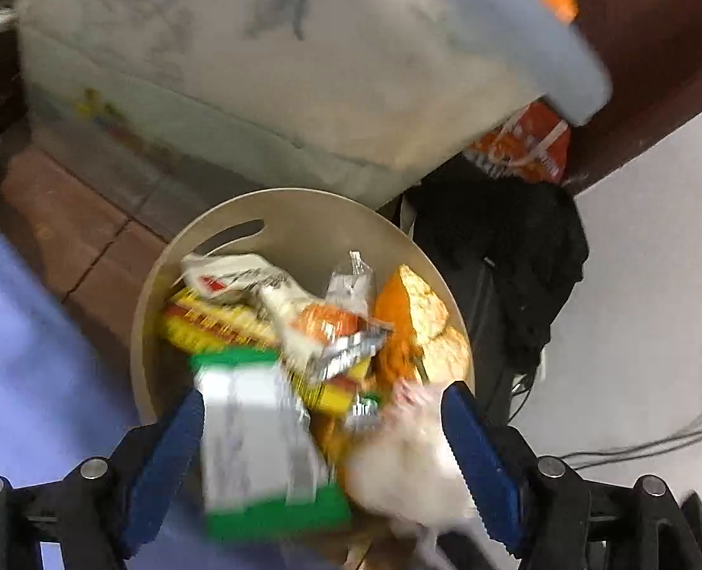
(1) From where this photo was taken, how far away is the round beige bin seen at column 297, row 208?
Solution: The distance between the lens and the round beige bin seen at column 297, row 208 is 249 millimeters.
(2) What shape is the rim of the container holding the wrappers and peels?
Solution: Round
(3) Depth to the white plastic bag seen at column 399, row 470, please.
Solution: Along the camera's viewing axis, the white plastic bag seen at column 399, row 470 is 167 millimeters out.
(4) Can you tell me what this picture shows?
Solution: A gripper is held over a beige bin containing food wrappers, orange peels and other rubbish, with a dark cloth and a tiled floor nearby.
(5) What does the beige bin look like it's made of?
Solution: Plastic
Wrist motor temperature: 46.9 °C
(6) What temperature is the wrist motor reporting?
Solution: 46.9 °C
